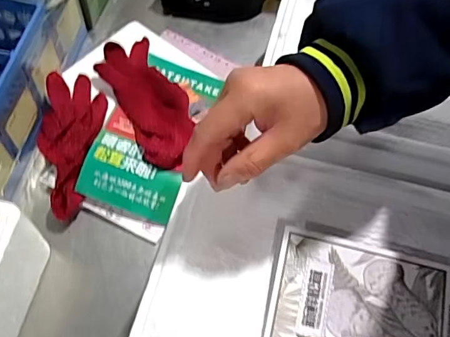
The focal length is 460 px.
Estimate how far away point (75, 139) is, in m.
0.549
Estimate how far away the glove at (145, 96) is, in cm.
56.9
